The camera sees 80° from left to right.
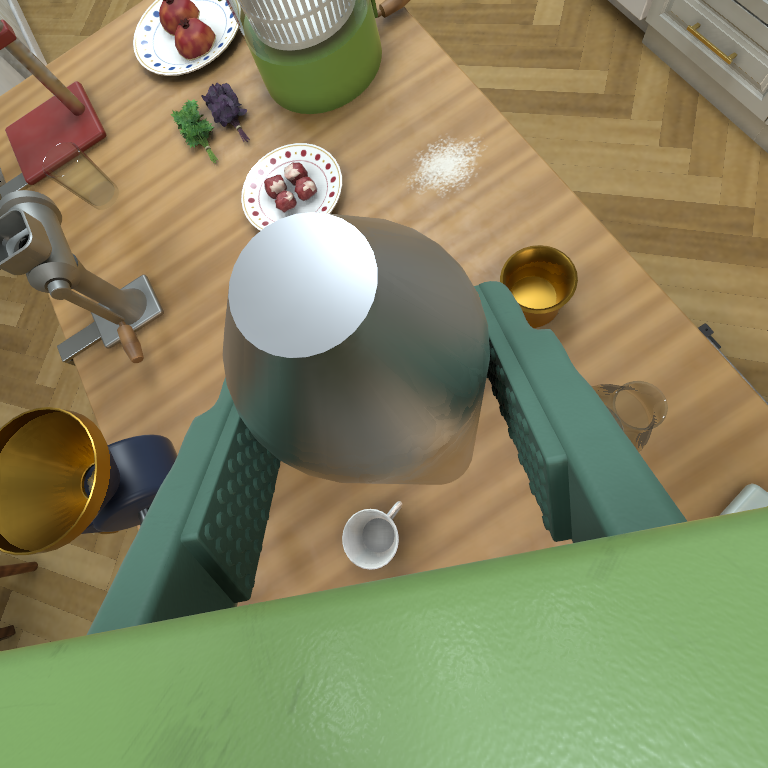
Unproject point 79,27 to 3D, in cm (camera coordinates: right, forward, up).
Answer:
(-162.9, 243.3, 190.7)

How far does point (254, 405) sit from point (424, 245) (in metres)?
0.044

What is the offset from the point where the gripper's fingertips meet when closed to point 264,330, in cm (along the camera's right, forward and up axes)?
(-1.5, -7.6, -0.8)

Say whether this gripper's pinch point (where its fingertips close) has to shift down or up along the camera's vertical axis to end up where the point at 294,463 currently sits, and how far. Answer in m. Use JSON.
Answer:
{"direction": "down", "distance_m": 0.032}

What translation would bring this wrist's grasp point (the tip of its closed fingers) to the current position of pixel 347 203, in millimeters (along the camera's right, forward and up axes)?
(-59, 635, 293)

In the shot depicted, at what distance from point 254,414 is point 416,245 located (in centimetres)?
4.4

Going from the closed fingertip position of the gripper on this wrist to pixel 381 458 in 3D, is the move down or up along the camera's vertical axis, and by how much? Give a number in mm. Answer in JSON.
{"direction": "down", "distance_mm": 30}

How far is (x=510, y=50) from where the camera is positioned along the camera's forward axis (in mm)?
1901

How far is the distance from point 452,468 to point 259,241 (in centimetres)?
13.5

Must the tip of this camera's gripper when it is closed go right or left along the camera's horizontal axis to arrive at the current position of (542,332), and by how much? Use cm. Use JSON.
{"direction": "right", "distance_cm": 3.8}

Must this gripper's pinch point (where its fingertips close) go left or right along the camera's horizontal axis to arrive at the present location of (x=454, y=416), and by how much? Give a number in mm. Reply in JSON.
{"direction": "right", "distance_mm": 17}

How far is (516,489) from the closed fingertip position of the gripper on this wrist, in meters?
0.536

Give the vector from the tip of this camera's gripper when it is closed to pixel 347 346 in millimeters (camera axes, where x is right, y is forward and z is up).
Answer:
(-2, -78, -11)

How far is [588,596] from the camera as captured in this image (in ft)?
0.136

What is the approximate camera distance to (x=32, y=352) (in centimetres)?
197.7

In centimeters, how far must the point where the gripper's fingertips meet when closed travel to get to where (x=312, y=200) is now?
72.1

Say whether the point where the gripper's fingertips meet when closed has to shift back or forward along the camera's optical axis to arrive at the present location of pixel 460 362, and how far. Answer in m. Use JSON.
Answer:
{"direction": "back", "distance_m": 0.061}

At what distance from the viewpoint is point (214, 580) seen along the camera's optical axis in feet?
0.285

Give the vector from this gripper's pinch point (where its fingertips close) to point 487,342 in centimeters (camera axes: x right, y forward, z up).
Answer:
(2.5, -5.1, -0.8)

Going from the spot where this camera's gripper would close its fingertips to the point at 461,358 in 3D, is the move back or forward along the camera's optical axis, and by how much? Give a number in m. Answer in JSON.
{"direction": "back", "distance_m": 0.061}
